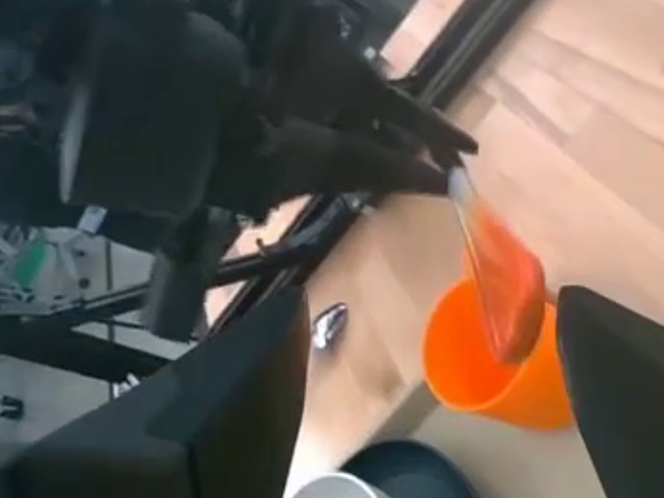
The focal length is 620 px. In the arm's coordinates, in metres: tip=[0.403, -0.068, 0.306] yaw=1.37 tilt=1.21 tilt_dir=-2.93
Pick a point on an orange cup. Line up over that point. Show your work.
Orange cup: pixel (511, 393)
Where the gripper would land: (526, 346)
Offset right in the image ≈ -0.140 m
Offset up in the image ≈ 0.082 m (as if seen from straight overhead; perspective puts the point's pixel below the landing spot)
Image right, in the arm's axes = (cos(yaw), sin(yaw)) = (cos(1.37), sin(1.37)) = (0.199, 0.980)
Image up, in the arm's axes = (-sin(yaw), cos(yaw)) = (-0.980, 0.199)
Move = offset right · image right + offset up · image up = -0.140 · (0.199, 0.980) + 0.082 · (-0.980, 0.199) = (-0.108, -0.121) m
Target = tip + move = (0.403, -0.068) + (-0.108, -0.121) = (0.295, -0.189) m
Distance to move = √((-0.108)² + (-0.121)²) = 0.162 m
Lined up before moving (within 0.02 m)? 0.162 ≥ 0.02, so no
